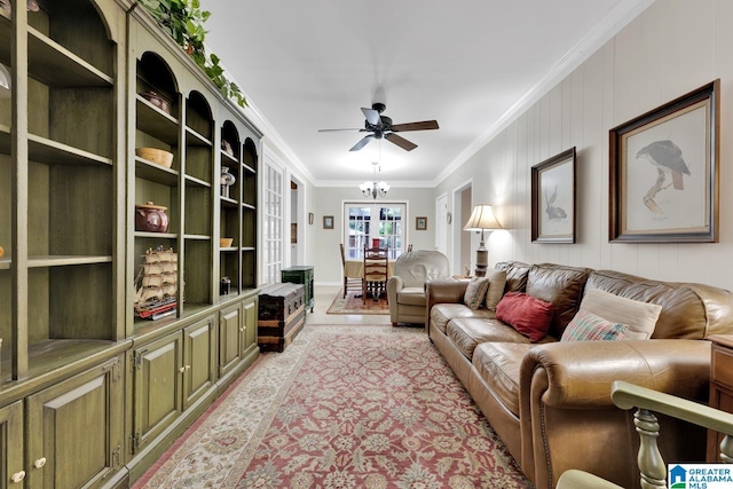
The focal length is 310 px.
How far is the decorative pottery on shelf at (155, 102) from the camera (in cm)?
170.7
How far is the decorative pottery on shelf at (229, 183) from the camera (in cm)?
248.6
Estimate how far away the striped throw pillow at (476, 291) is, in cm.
305.1
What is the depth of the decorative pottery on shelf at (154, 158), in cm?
171.6
